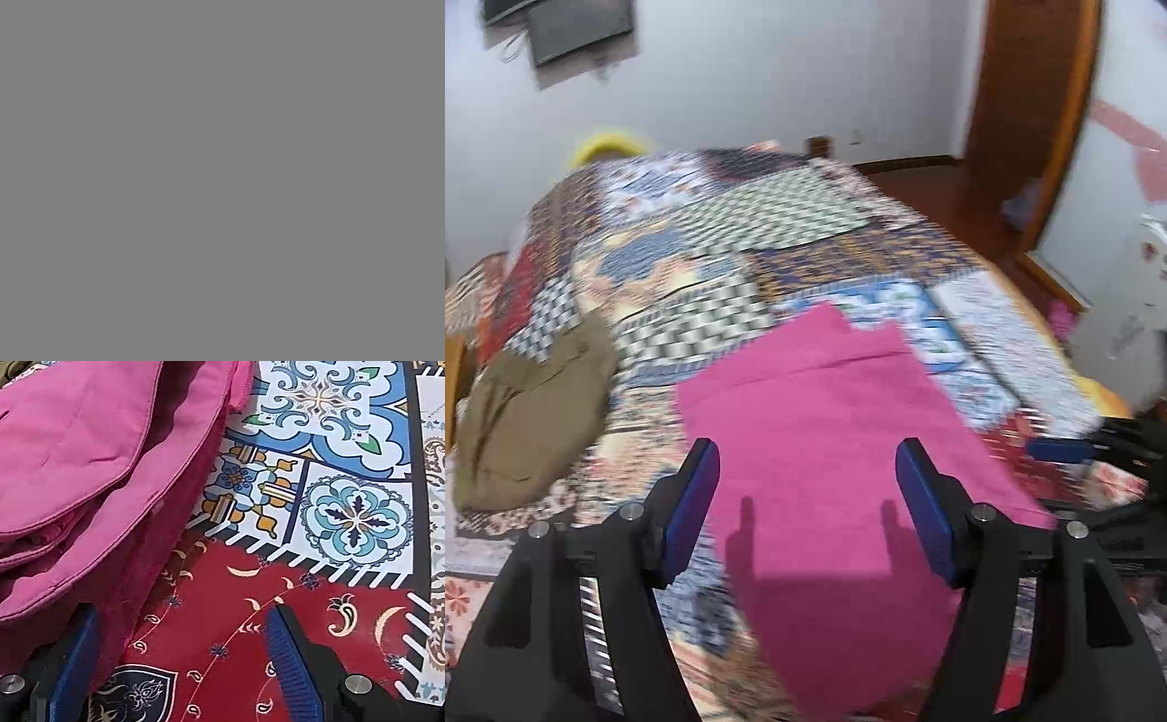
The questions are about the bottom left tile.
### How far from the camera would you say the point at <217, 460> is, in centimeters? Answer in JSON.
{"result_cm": 20}

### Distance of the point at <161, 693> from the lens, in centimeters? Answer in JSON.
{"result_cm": 12}

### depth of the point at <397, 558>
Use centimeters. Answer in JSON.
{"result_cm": 17}

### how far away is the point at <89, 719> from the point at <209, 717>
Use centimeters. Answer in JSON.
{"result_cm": 4}

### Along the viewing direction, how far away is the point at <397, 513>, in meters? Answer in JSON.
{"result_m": 0.18}

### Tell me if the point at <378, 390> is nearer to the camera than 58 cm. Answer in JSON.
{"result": true}

